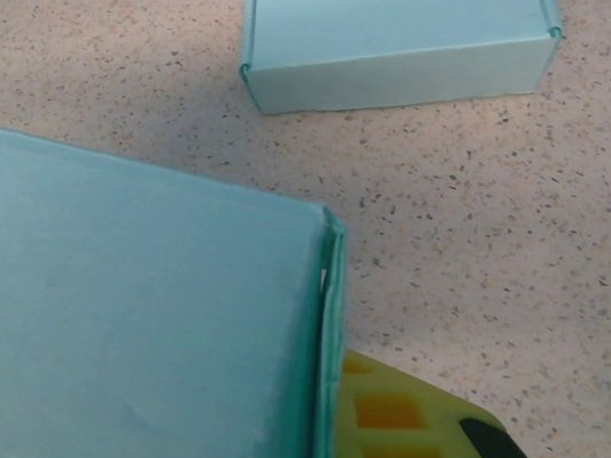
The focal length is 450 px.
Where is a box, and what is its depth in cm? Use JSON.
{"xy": [363, 18], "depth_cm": 22.3}
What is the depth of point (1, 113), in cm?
30.6
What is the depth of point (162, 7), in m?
0.315
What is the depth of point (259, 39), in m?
0.231
